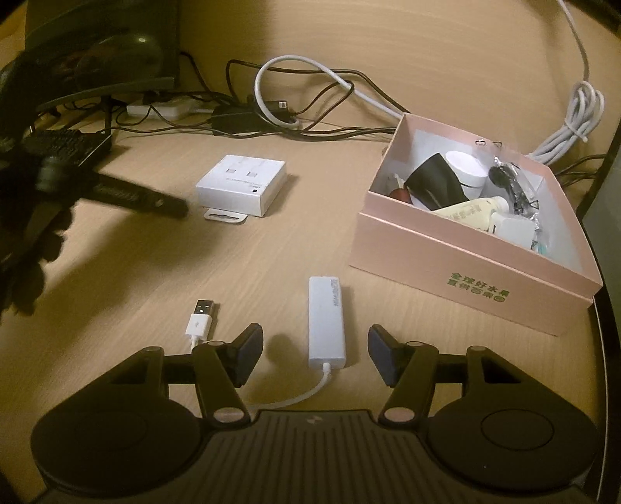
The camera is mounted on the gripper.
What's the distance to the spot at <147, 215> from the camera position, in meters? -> 0.249 m
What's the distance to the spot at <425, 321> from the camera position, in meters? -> 0.185 m
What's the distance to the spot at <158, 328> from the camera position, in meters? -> 0.170 m
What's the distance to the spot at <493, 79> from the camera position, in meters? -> 0.255 m
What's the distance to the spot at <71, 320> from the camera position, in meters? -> 0.164 m
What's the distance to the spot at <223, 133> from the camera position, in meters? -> 0.375 m
